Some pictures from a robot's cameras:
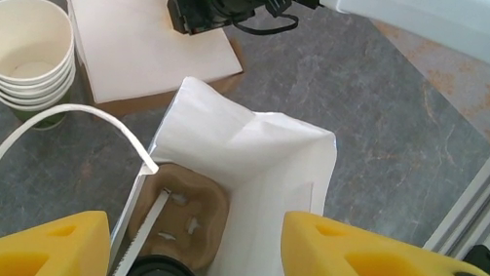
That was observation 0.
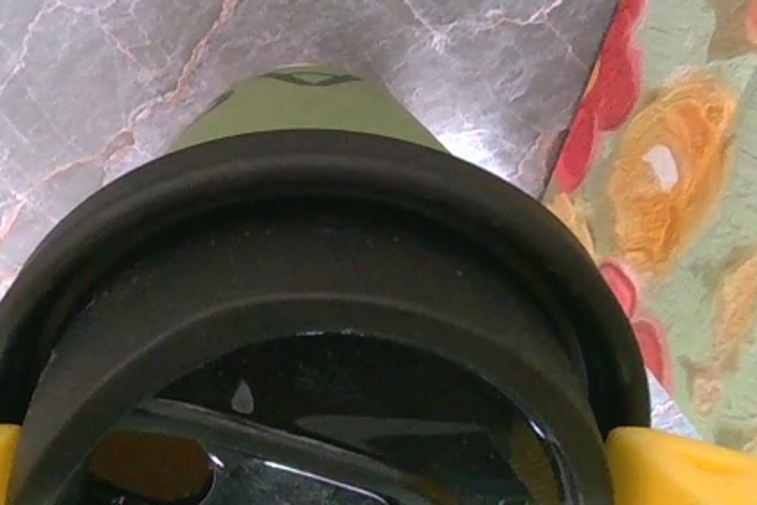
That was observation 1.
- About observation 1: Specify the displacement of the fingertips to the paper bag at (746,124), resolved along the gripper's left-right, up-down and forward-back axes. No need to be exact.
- Right by 7 cm, up by 3 cm, forward by 5 cm.
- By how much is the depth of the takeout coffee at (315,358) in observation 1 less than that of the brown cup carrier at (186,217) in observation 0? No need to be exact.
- 39 cm.
